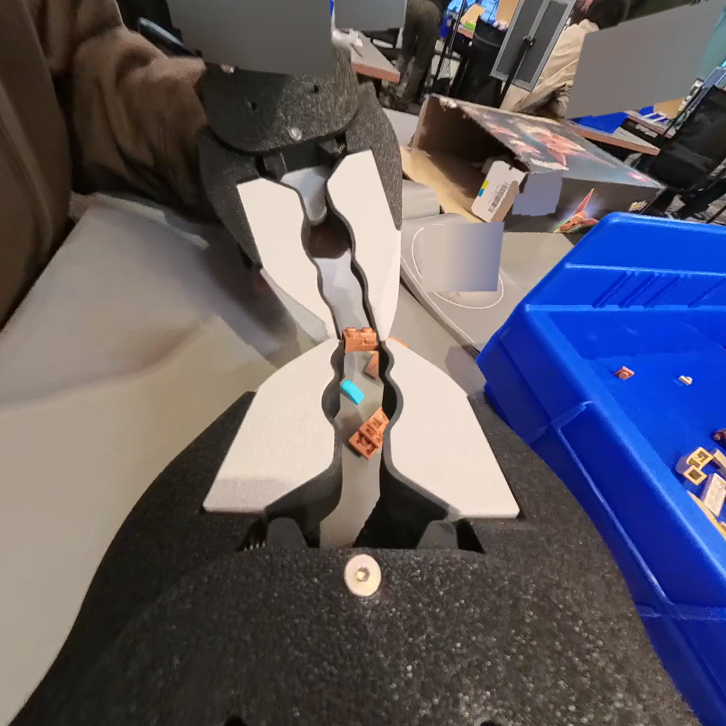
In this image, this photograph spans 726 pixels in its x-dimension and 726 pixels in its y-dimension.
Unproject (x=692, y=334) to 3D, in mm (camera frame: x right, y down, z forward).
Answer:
(267, -23, 247)

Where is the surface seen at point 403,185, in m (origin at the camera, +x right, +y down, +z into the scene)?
(0.047, -0.206, 0.353)

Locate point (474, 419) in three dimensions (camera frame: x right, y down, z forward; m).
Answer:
(0.032, 0.016, 0.087)

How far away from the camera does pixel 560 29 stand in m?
1.343

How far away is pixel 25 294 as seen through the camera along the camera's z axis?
0.196 meters

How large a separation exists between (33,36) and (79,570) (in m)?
0.291

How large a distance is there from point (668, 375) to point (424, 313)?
0.199 m

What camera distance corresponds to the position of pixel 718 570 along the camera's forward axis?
10.2cm

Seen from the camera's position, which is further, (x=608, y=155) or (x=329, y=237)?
(x=608, y=155)

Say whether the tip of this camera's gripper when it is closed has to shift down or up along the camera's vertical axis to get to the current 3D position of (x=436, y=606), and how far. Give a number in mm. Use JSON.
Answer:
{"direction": "down", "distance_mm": 46}

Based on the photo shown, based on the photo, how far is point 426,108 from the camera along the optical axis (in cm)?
47.9

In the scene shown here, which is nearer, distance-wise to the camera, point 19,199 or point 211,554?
point 211,554

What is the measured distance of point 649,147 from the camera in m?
1.894

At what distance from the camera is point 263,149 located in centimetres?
14.2

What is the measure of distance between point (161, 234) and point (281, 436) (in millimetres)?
268

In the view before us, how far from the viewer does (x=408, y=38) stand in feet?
8.880

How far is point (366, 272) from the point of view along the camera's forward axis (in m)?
0.149

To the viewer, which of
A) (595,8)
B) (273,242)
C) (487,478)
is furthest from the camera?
(595,8)

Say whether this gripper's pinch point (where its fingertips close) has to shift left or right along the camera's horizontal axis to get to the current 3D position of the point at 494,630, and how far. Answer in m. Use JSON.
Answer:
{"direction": "right", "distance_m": 0.020}

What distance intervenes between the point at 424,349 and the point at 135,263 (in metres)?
0.233

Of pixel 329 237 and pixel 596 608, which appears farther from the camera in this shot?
pixel 329 237

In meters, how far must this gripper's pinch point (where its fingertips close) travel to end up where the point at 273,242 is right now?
0.065

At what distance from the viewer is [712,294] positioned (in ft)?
0.684

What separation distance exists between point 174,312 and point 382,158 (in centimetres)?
16.8

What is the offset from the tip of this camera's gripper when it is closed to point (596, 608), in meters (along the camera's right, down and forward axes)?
(0.039, 0.049, -0.094)

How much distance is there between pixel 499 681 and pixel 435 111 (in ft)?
2.093

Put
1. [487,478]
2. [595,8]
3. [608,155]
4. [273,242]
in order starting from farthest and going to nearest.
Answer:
[595,8] > [608,155] > [273,242] > [487,478]
